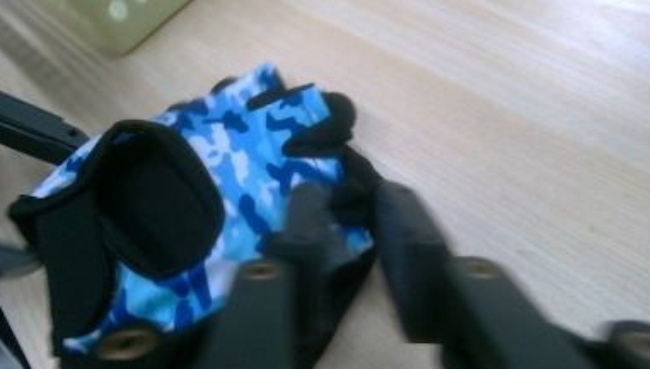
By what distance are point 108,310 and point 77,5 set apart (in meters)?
0.153

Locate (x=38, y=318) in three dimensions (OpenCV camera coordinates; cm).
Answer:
(-11.3, 5.3, 14.1)

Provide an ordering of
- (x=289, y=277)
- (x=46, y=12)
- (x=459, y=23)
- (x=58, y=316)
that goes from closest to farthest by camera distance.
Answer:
(x=289, y=277), (x=58, y=316), (x=459, y=23), (x=46, y=12)

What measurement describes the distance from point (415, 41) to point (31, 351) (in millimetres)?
202

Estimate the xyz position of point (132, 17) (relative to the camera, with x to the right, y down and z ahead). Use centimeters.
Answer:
(-10.3, -8.9, 19.4)

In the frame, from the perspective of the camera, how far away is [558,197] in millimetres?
128

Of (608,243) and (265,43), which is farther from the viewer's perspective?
(265,43)

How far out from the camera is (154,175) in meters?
0.127

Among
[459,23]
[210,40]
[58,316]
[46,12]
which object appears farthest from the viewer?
[46,12]

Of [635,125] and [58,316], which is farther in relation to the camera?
[635,125]

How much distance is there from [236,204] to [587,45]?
15.3cm

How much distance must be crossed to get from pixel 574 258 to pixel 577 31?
9.9 centimetres

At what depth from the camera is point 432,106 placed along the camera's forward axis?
0.503 ft

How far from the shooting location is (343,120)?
12.0 centimetres

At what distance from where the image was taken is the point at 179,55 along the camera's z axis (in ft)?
0.644

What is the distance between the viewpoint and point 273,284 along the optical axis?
2.58 inches

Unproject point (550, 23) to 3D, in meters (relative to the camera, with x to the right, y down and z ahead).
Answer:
(0.097, -0.069, 0.162)

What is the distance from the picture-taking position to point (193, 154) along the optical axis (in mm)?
125

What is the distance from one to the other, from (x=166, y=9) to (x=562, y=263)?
223 mm

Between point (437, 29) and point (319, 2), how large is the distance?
0.064 metres

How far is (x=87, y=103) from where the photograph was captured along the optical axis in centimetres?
19.3

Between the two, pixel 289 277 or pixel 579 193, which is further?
pixel 579 193

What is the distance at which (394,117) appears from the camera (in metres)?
0.154
